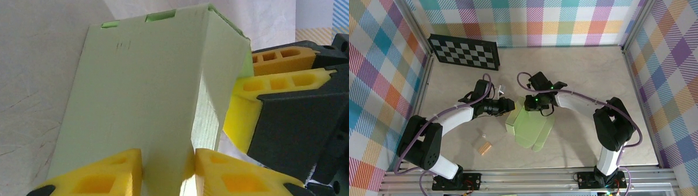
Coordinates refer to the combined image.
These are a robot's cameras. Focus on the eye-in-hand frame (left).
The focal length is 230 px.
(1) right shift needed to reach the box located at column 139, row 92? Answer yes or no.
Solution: No.
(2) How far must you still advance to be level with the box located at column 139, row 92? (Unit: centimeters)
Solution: 2.4 centimeters from the fingertips.
